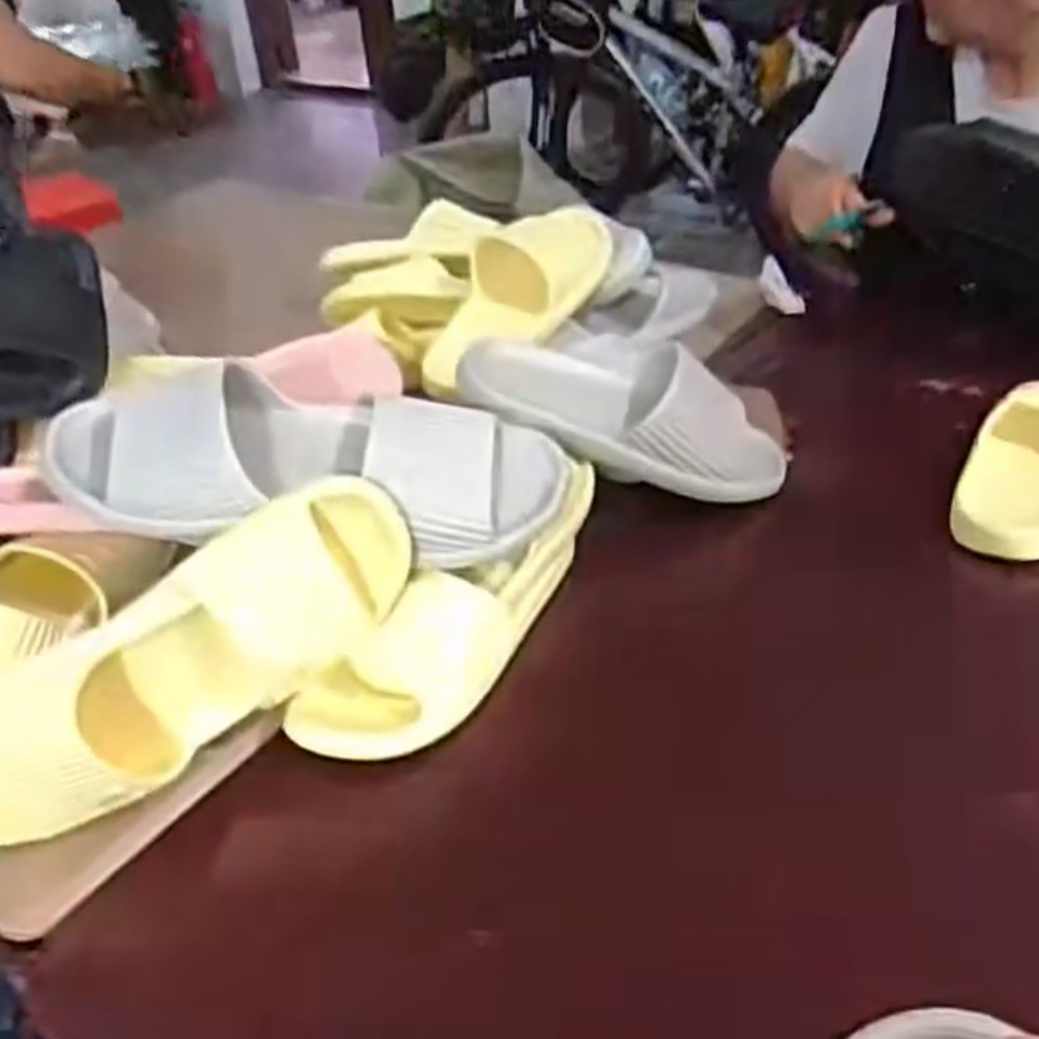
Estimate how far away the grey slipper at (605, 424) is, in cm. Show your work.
Opposite edges: (457, 368), (787, 453)
Real span parallel to the image plane ~ 26.7 cm
Span in the image = sqrt((787 - 457)**2 + (453 - 368)**2) = 341 px
Focal length ~ 1010 px
Distance from the camera = focal length * real span / span in the image = 1010 * 26.7 / 341 = 79.1 cm
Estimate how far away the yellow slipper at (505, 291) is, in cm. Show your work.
Opposite edges: (422, 361), (612, 239)
Real span parallel to the image plane ~ 21.7 cm
Span in the image = sqrt((612 - 422)**2 + (361 - 239)**2) = 226 px
Distance from the camera = focal length * real span / span in the image = 1010 * 21.7 / 226 = 97.0 cm
